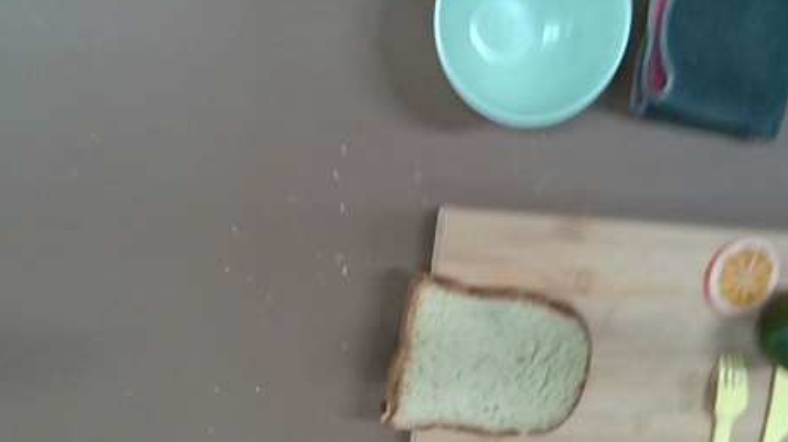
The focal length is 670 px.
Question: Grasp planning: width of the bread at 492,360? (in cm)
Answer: about 13.9 centimetres

